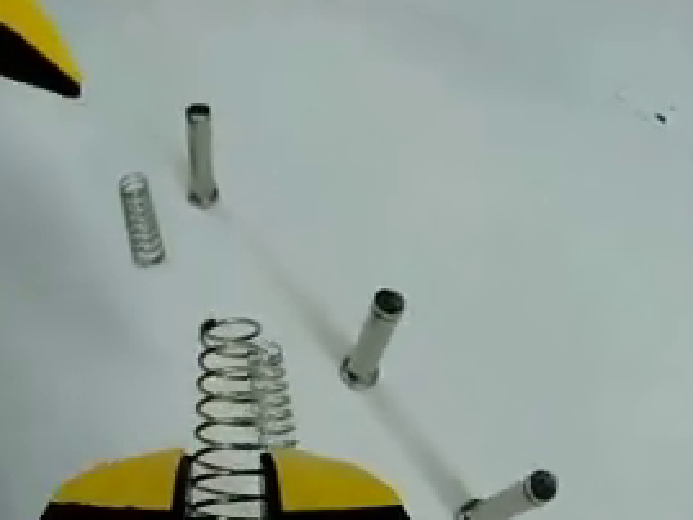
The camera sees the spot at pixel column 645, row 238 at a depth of 32.1 centimetres.
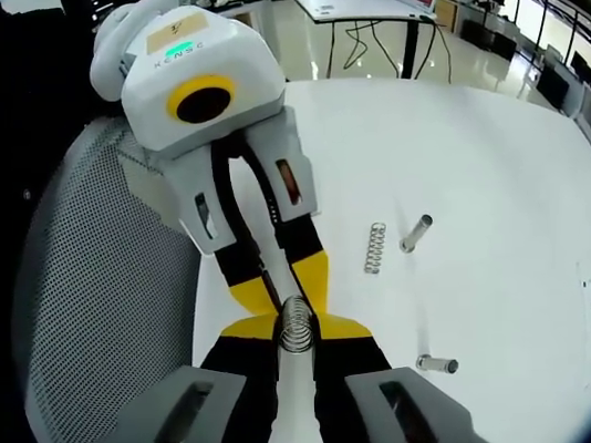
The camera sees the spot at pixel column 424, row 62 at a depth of 195.3 centimetres.
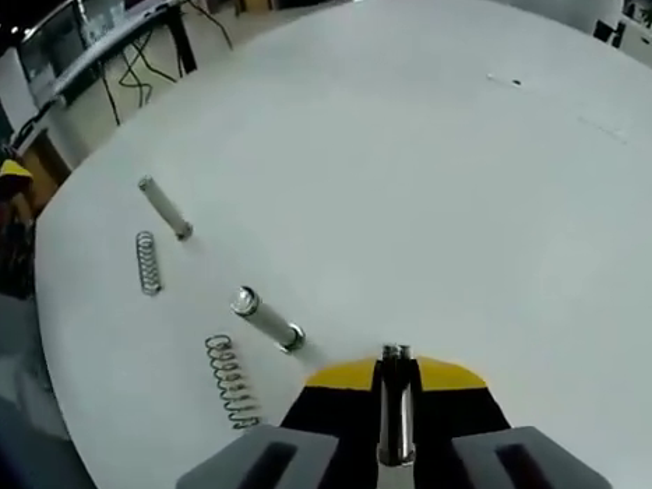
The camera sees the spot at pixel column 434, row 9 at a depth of 49.7 centimetres.
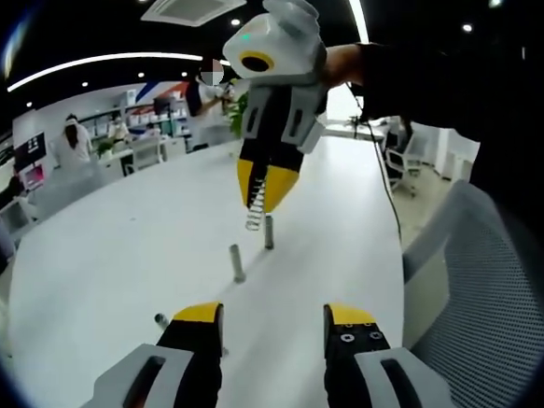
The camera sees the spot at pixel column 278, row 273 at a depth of 27.0 centimetres.
